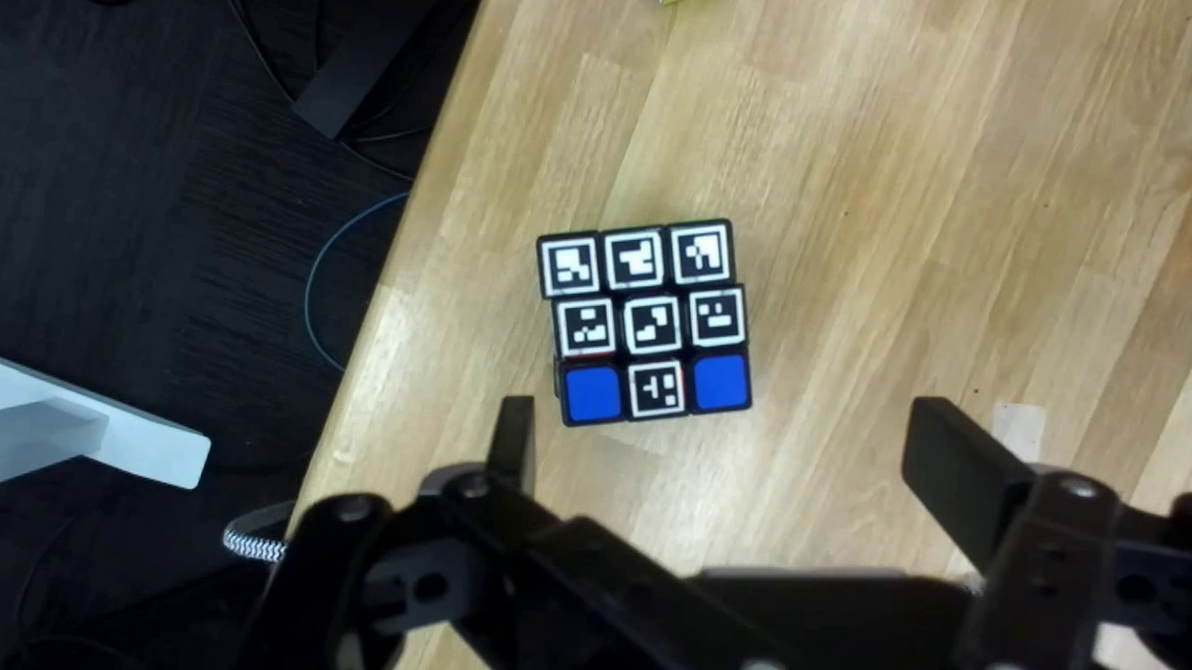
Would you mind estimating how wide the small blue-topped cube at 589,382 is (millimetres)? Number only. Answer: 18
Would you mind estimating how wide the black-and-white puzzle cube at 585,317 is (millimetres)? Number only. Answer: 17
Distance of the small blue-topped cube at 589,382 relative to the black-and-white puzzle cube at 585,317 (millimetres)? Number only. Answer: 19
